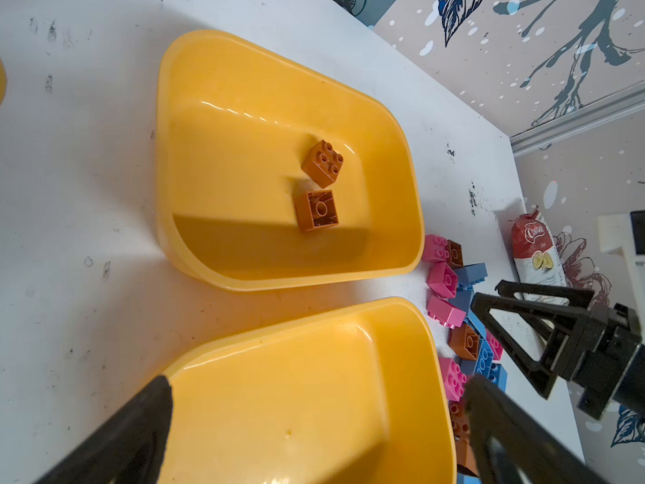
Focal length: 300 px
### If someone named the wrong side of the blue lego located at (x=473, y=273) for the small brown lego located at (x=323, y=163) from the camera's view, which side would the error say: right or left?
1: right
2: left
1: right

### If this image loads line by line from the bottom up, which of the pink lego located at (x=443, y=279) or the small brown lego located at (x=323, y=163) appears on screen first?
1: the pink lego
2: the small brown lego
1: the pink lego

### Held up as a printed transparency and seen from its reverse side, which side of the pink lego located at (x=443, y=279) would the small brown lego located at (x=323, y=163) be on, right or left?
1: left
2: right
2: right

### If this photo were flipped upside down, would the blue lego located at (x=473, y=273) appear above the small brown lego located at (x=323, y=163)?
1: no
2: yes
2: yes

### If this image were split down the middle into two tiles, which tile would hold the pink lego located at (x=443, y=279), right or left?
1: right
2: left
1: right

